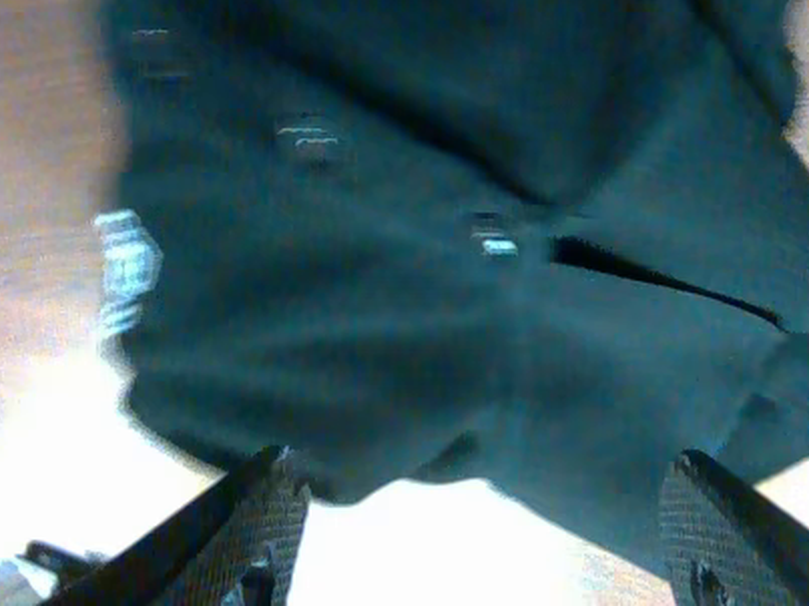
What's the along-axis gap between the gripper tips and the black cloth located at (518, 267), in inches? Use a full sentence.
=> The forward offset of the black cloth located at (518, 267) from the gripper's fingertips along the approach axis is 4.2 inches.
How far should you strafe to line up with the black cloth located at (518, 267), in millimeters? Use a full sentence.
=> The lateral move that lines the hand up with the black cloth located at (518, 267) is 11 millimeters to the right.
